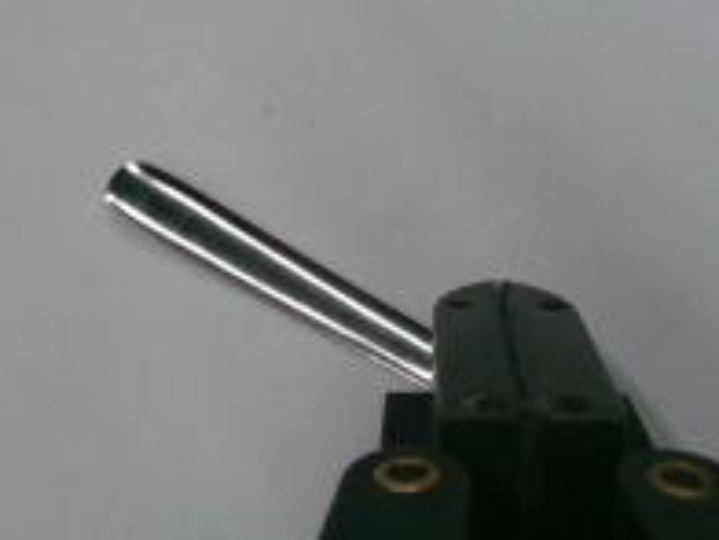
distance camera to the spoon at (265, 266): 5 inches
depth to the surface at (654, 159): 5 inches
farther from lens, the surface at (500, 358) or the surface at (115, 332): the surface at (115, 332)
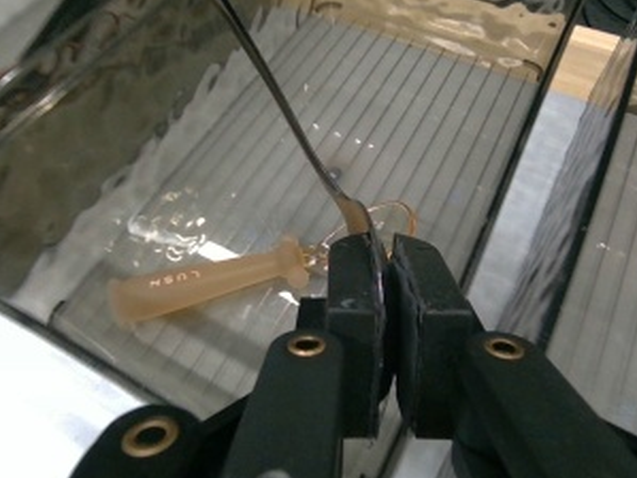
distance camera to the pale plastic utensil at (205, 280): 8 inches
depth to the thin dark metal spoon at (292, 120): 10 inches
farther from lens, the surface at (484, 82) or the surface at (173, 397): the surface at (484, 82)
